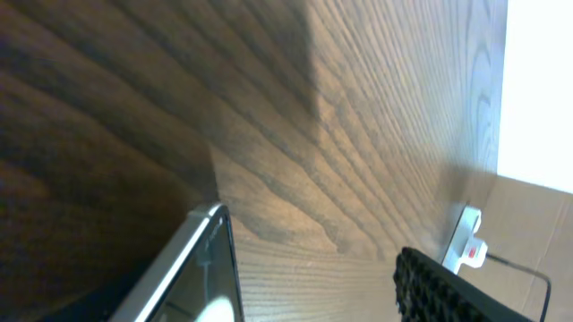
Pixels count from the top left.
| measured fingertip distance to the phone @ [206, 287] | 1 inch |
